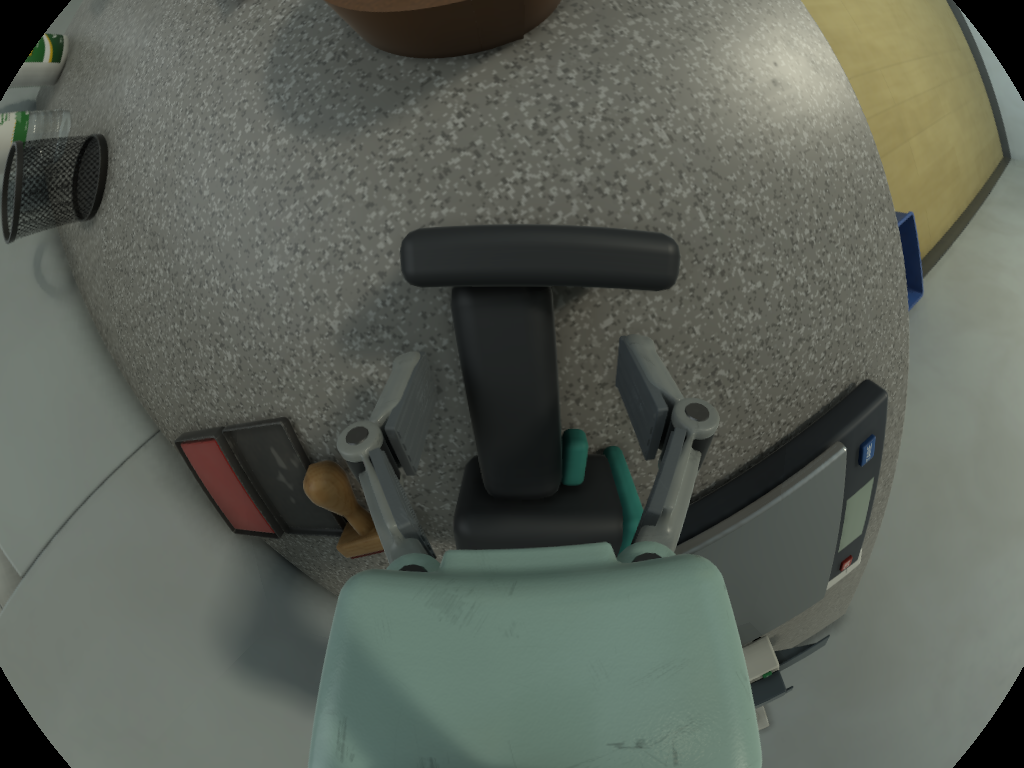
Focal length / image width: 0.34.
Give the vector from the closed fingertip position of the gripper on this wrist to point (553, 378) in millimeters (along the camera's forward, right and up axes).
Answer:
(3, 12, 0)

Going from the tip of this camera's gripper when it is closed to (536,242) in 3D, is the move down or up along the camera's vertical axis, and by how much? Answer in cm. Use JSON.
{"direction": "up", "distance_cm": 3.9}

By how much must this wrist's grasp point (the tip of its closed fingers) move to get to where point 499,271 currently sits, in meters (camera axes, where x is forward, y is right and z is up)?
(-0.034, -0.009, 0.032)

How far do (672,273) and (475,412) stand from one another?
0.092 meters

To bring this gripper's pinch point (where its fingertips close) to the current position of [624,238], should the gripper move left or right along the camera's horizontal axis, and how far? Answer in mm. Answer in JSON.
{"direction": "right", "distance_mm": 29}

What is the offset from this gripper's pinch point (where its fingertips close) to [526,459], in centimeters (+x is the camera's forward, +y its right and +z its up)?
(1.4, 0.1, -3.5)

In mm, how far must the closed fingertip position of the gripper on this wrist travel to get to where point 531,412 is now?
14

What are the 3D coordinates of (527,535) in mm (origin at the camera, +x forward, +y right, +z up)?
(151, 7, -69)

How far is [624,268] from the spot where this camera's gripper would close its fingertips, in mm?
57

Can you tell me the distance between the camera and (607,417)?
196 millimetres

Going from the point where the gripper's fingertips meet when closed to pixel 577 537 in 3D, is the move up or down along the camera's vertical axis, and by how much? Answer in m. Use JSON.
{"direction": "down", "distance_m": 0.073}

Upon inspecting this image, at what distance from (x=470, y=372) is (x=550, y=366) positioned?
31mm

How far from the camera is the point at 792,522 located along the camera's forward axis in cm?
17.8

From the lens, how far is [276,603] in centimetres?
24.2

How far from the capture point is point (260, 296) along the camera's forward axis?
16.6 cm

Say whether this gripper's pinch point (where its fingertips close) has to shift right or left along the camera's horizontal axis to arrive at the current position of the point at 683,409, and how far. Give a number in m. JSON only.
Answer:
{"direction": "right", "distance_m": 0.046}

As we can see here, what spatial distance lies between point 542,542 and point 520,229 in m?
0.131

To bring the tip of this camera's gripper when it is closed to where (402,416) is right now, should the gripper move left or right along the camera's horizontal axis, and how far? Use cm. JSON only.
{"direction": "left", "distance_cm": 4.0}

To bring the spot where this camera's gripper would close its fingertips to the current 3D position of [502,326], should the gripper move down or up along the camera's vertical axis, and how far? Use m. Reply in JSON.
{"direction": "up", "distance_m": 0.018}

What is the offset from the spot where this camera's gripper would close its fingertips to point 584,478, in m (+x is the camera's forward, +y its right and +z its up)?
(0.041, 0.033, -0.052)
